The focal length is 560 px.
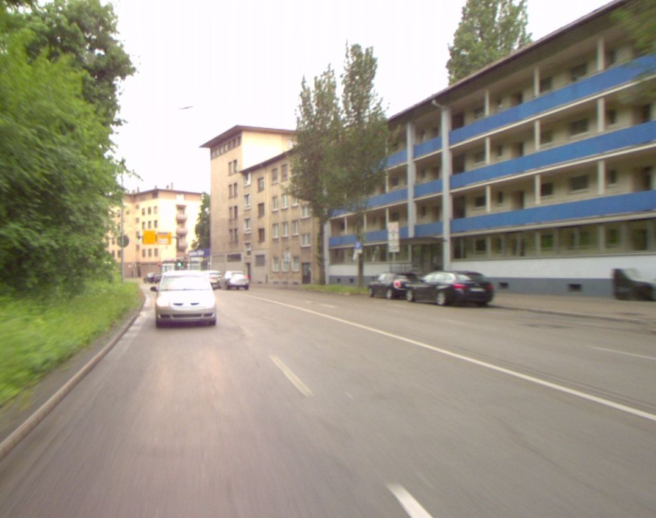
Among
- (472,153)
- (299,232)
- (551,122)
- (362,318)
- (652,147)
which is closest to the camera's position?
(362,318)

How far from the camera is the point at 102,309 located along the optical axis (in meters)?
13.7

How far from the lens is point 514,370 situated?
383 inches

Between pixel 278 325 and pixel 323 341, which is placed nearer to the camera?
pixel 323 341

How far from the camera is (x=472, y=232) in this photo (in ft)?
113

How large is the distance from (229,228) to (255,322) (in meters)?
53.0

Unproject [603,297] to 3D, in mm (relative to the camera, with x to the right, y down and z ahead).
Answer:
(11056, 1680, 26727)

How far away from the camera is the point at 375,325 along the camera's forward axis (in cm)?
1633

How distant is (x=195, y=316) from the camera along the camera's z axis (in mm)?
14015

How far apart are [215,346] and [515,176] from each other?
25762 mm

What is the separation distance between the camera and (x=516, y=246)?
3328 cm

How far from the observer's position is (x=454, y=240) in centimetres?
3602

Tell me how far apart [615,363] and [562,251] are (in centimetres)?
2075

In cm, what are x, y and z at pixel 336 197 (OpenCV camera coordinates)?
(10, -358, 3415)

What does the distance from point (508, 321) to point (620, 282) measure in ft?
26.5

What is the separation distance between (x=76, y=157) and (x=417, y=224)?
90.3 feet

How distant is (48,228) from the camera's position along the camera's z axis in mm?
13478

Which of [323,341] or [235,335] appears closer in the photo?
[323,341]

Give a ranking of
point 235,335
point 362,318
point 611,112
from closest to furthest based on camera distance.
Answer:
1. point 235,335
2. point 362,318
3. point 611,112

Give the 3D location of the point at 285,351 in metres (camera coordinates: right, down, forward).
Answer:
(-0.95, 1.86, 11.22)

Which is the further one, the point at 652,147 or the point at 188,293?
the point at 652,147

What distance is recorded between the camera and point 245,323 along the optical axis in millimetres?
16615

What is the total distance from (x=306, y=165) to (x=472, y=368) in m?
34.1
